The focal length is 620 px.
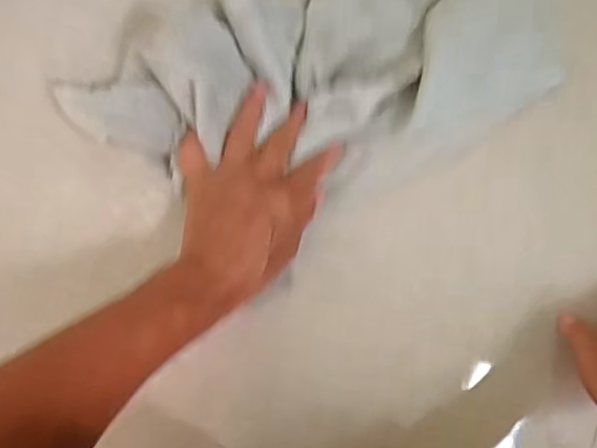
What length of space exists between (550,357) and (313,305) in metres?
0.195

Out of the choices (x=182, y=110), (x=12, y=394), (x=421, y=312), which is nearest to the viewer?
(x=12, y=394)

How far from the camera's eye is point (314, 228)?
0.465 meters

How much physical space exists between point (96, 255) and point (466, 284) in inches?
11.18

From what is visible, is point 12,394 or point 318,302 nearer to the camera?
point 12,394

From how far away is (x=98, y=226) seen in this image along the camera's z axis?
458mm

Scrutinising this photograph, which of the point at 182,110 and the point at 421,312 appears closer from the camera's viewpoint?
the point at 182,110

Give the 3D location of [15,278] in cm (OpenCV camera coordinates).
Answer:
(-20.7, 4.0, 45.8)

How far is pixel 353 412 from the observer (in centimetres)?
46.6

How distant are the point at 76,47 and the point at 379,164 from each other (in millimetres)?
237

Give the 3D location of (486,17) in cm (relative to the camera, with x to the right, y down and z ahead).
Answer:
(14.7, -16.2, 48.1)

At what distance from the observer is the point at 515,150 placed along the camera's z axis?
0.487 meters

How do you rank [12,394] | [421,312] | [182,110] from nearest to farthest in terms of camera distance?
[12,394]
[182,110]
[421,312]

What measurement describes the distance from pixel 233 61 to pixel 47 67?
0.132m

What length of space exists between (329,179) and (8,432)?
0.897 ft

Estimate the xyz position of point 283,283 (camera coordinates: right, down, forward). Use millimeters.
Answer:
(-11, 45, 463)

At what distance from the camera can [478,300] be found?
19.17 inches

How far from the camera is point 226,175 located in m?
0.431

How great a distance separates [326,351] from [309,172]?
13.6 cm

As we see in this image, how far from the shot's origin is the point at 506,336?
0.488 metres

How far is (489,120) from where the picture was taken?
0.481 metres

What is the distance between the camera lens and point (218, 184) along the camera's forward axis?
42.9 cm
